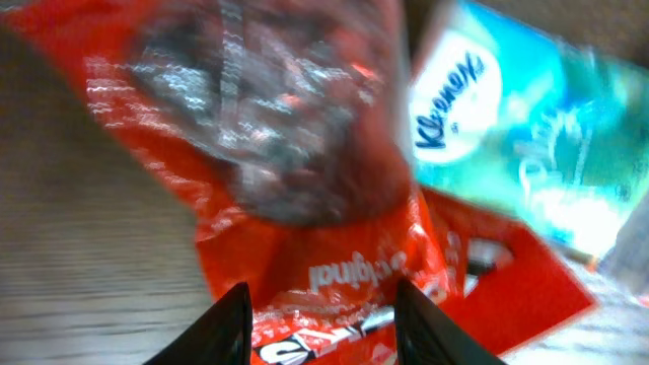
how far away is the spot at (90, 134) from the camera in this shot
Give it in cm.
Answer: 13.5 cm.
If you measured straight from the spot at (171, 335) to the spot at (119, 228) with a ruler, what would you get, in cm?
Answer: 5.4 cm.
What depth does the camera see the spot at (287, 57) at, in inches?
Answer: 4.3 in.
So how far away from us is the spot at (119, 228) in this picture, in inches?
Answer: 5.6 in.
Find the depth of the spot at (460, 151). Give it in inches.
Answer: 4.3 in.
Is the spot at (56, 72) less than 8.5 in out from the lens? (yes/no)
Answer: Yes.
